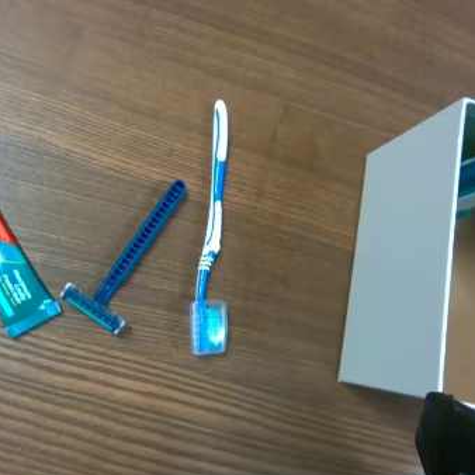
With a left-right mirroring error, which side of the gripper would the toothpaste tube show up on in the camera image, right or left?
right

For the quickest grab of the toothpaste tube, should the gripper parked at the right or left edge of the picture be used?
left

